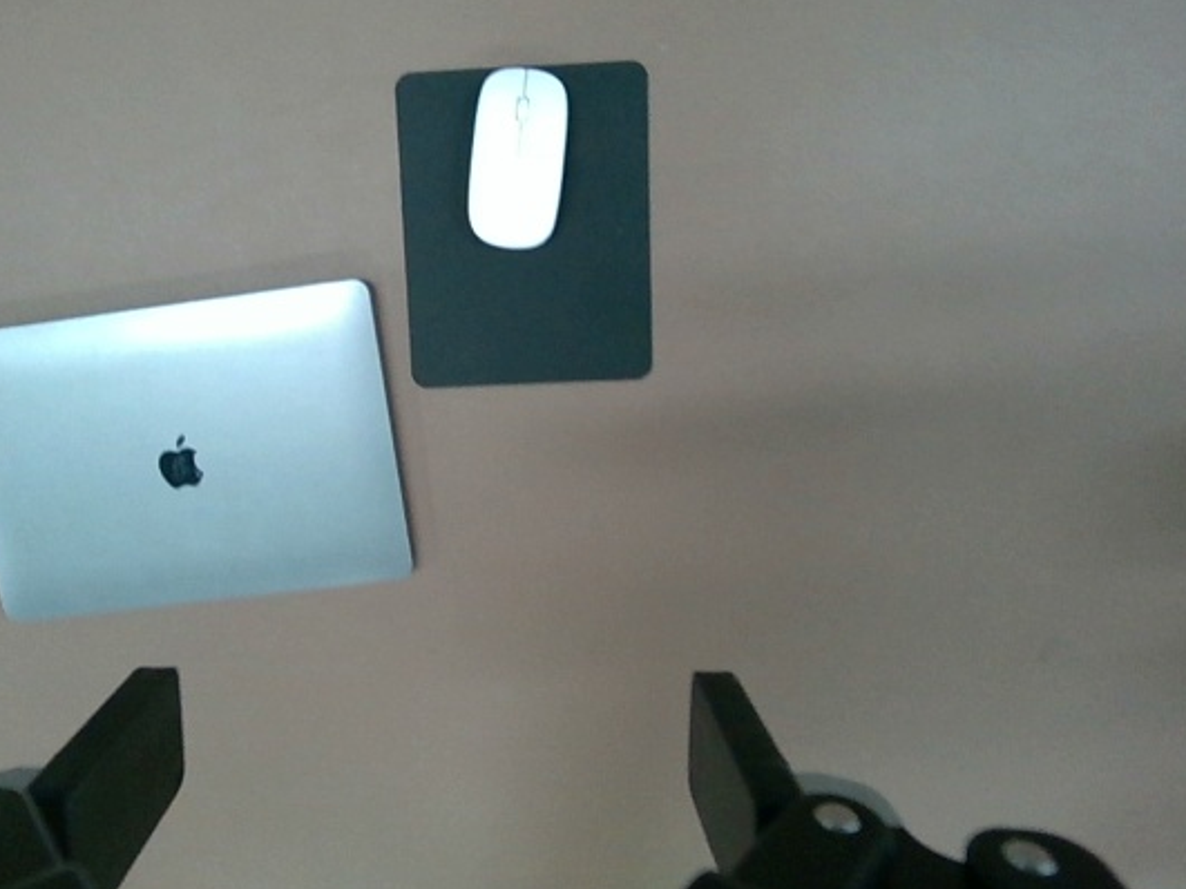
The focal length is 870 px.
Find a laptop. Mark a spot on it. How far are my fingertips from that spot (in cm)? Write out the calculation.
Where the fingertips would meet: at (435, 716), depth ≈ 16.4 cm
Laptop: at (193, 452), depth ≈ 60.4 cm
Forward = object depth - fingertip depth = 60.4 - 16.4 = 44.0 cm
Right of the fingertips ≈ -19.7 cm
Down from the fingertips ≈ -1.8 cm
Distance = sqrt(forward^2 + right^2 + down^2) = sqrt(44.0^2 + (-19.7)^2 + (-1.8)^2) = 48.2 cm
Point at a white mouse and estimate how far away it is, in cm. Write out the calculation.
Position in the image: (519, 128)
Edge pixels: (509, 249), (526, 67)
Apparent size = sqrt((526 - 509)^2 + (249 - 67)^2) = 183 px
Real size ≈ 11.6 cm
Distance = focal length * real size / apparent size = 870 * 11.6 / 183 = 55.1 cm
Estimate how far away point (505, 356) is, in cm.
59.6
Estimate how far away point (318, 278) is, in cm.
59.0
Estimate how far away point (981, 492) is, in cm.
60.5
